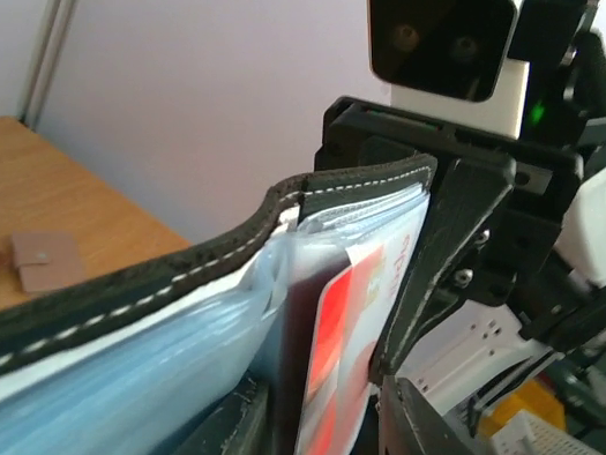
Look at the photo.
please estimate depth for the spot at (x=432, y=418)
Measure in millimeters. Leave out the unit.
73
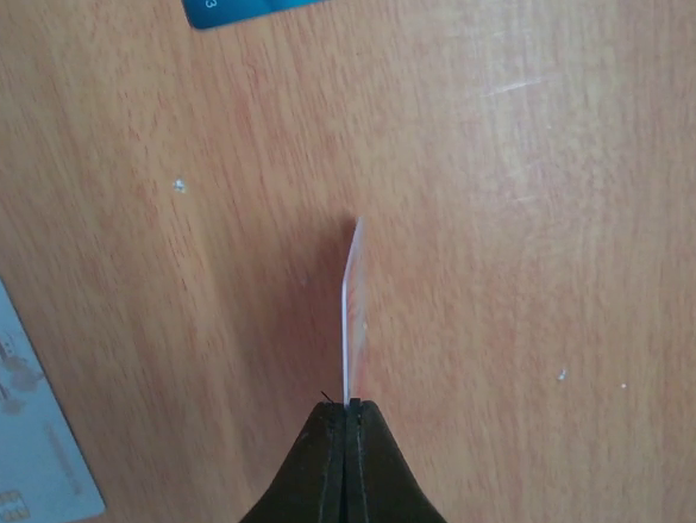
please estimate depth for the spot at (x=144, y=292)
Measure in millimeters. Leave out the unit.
132
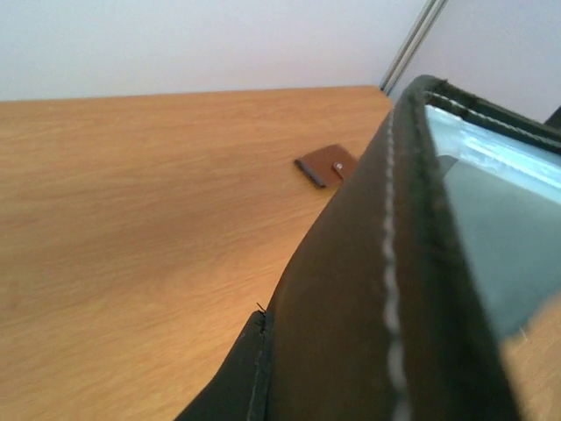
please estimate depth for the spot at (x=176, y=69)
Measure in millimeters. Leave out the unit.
588
